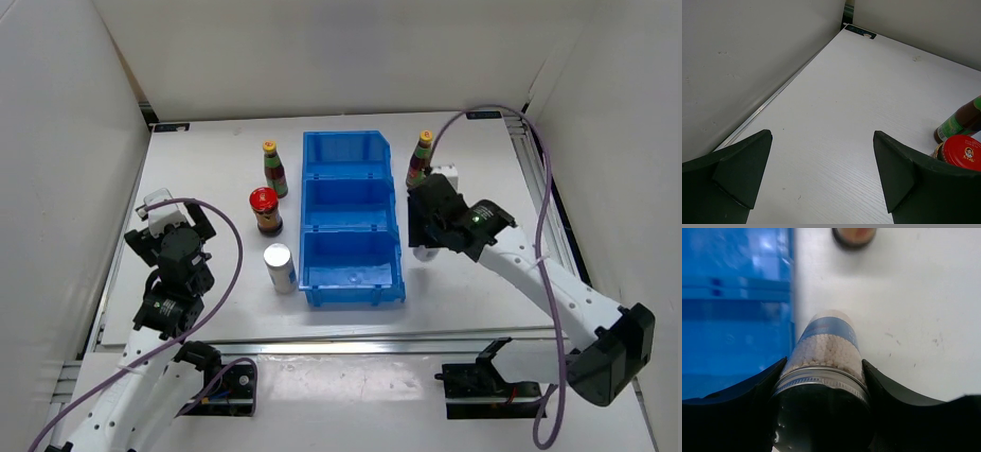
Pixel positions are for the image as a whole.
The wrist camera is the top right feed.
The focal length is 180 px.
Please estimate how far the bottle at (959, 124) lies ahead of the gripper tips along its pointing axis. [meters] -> 0.124 meters
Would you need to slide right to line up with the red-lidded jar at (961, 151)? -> yes
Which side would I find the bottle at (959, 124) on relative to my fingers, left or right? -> right
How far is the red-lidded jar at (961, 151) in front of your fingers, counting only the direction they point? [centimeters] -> 4.1 centimeters
